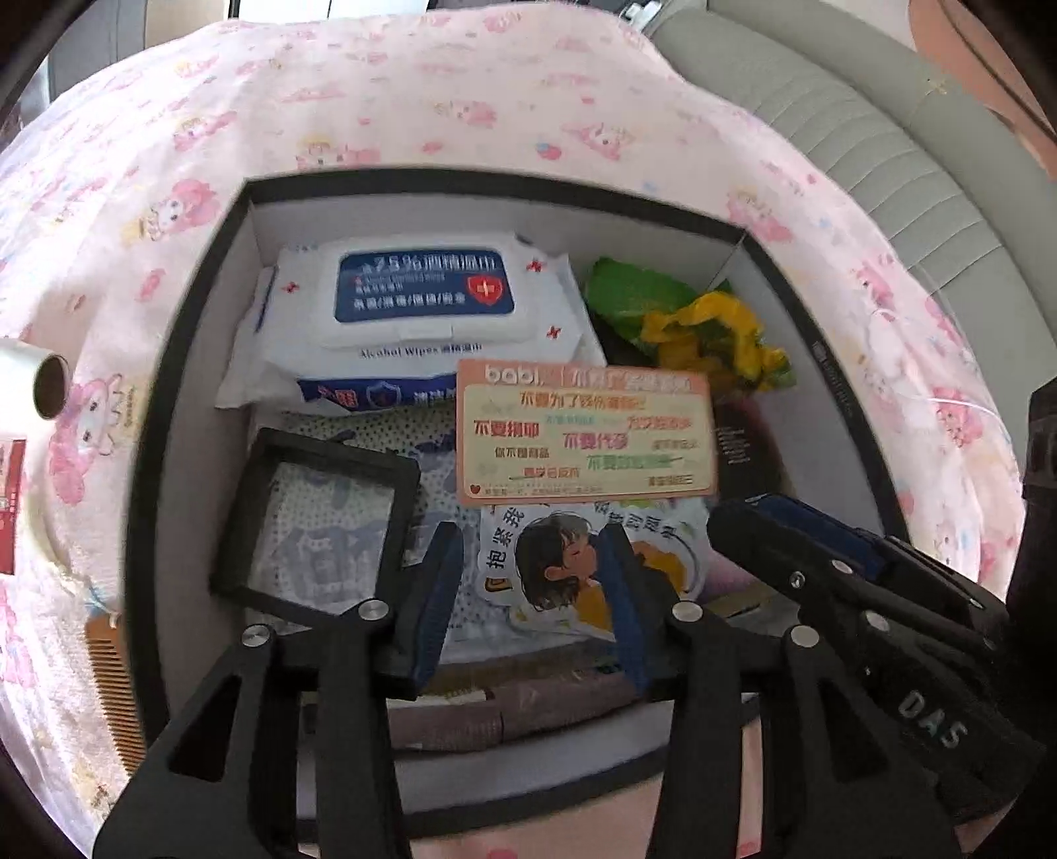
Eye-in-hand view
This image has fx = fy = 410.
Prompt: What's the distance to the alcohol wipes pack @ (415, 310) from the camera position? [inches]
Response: ~6.1 inches

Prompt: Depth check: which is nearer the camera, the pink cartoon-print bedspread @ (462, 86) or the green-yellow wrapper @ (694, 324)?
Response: the green-yellow wrapper

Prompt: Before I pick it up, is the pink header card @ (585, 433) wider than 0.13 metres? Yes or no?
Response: no

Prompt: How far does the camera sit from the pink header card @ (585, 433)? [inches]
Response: ~6.2 inches

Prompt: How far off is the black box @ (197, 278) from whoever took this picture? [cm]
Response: ~10.3 centimetres

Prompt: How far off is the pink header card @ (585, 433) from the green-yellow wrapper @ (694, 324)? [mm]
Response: ~75 millimetres

